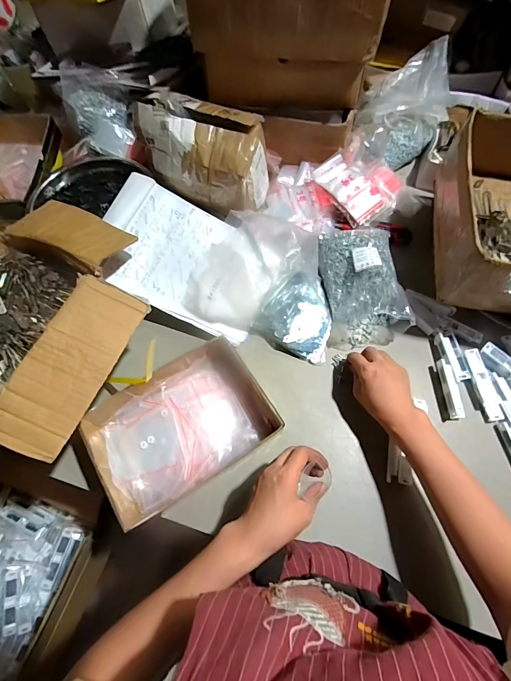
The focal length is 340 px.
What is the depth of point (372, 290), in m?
0.580
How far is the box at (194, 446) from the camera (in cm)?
52.8
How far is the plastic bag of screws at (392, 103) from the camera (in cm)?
73.1
